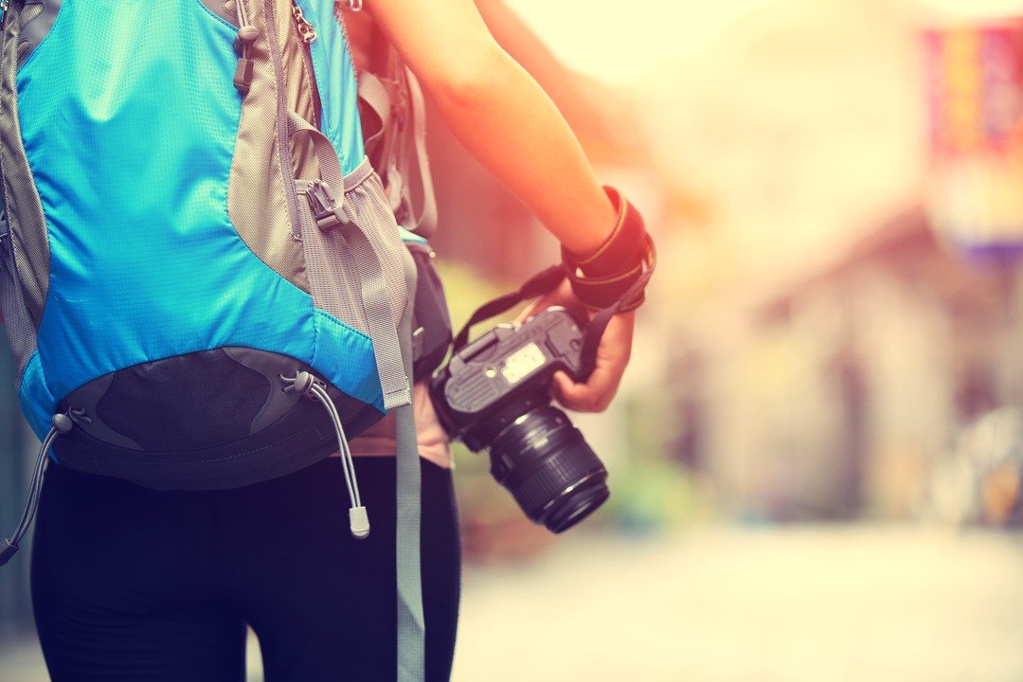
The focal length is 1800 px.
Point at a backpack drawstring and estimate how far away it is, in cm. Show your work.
Position in the image: (346, 452)
Edges: (305, 372), (368, 534)
Apparent size = √((368 - 305)² + (534 - 372)²) = 174 px
Actual size ≈ 11.5 cm
Depth = focal length × actual size / apparent size = 1800 × 11.5 / 174 = 119.0 cm
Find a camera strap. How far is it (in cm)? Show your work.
Position in the image: (548, 285)
Edges: (458, 332), (640, 294)
Apparent size = √((640 - 458)² + (332 - 294)²) = 186 px
Actual size ≈ 15.3 cm
Depth = focal length × actual size / apparent size = 1800 × 15.3 / 186 = 148.1 cm
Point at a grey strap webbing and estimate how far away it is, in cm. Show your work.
Position in the image: (365, 270)
Edges: (301, 116), (405, 403)
Apparent size = √((405 - 301)² + (403 - 116)²) = 305 px
Actual size ≈ 20.6 cm
Depth = focal length × actual size / apparent size = 1800 × 20.6 / 305 = 121.6 cm
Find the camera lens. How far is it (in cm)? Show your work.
Position in the image: (549, 468)
Edges: (512, 422), (586, 515)
Apparent size = √((586 - 512)² + (515 - 422)²) = 119 px
Actual size ≈ 9.3 cm
Depth = focal length × actual size / apparent size = 1800 × 9.3 / 119 = 140.7 cm
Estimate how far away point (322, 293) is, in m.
1.20
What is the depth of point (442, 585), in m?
1.29
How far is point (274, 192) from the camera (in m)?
1.20
